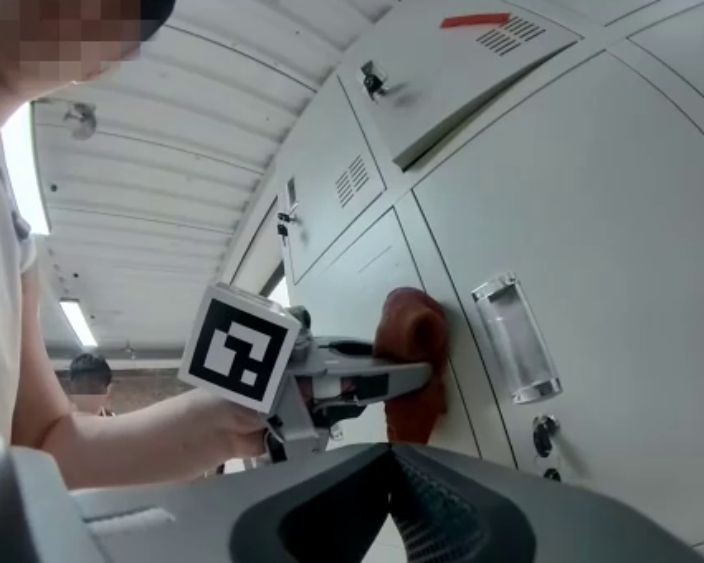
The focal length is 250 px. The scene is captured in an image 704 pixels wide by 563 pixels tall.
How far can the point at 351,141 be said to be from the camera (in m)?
0.408

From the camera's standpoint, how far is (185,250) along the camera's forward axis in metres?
2.455

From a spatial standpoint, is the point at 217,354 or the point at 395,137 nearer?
the point at 217,354

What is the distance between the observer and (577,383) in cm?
12.5

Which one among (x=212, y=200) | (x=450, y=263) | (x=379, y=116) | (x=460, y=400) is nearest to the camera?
(x=460, y=400)

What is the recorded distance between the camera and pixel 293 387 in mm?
154

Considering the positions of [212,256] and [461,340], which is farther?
[212,256]

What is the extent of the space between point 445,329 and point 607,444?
15.9 cm

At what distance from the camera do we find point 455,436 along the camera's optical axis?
7.53 inches

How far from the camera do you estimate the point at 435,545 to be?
53mm

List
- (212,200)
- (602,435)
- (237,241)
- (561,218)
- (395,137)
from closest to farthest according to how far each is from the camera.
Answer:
(602,435) → (561,218) → (395,137) → (212,200) → (237,241)

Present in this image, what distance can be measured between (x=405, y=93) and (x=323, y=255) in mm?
264

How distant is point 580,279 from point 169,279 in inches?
138.06

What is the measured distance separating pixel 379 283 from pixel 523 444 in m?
0.228

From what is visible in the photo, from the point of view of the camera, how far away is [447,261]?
23.4 centimetres

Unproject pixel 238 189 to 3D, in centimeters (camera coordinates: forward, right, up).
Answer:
(204.8, -95.5, 78.8)

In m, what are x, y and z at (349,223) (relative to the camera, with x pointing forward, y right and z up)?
(0.370, -0.004, 0.085)

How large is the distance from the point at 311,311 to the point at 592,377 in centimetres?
38.4

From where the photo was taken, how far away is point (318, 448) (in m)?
0.179

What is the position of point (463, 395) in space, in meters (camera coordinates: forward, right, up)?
(0.195, 0.100, -0.102)

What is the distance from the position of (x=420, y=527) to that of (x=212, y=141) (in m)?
2.141

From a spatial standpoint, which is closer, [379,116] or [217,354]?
[217,354]

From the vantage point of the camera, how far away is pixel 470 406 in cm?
18.7
